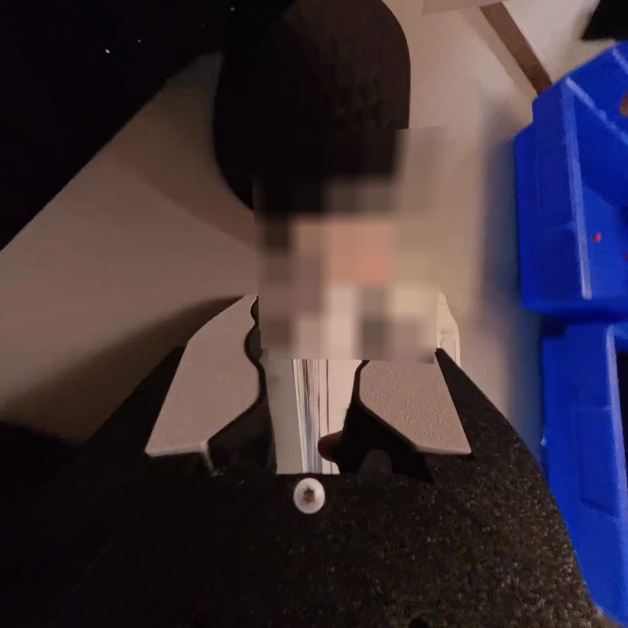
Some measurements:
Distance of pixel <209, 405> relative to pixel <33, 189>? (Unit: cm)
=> 12.5
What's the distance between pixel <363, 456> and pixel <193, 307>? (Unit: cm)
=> 11.3
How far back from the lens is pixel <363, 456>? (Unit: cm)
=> 12.9
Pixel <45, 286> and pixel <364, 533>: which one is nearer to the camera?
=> pixel <364, 533>
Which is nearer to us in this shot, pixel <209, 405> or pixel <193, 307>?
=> pixel <209, 405>
